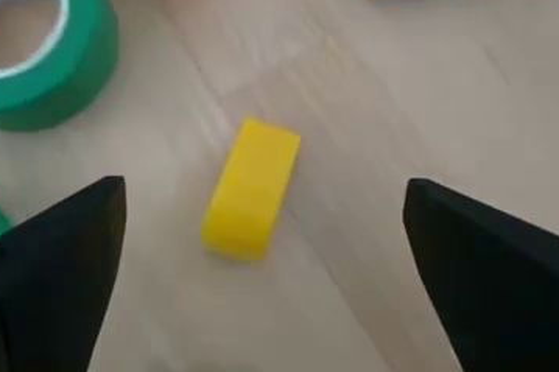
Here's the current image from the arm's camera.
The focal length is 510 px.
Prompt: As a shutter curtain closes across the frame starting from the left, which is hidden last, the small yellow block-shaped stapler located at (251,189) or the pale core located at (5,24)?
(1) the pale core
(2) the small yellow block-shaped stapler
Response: (2)

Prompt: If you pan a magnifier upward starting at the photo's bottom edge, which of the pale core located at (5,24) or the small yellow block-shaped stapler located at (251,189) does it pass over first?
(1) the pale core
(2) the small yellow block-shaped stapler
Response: (2)

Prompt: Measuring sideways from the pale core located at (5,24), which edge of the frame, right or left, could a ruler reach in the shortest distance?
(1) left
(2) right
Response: (1)

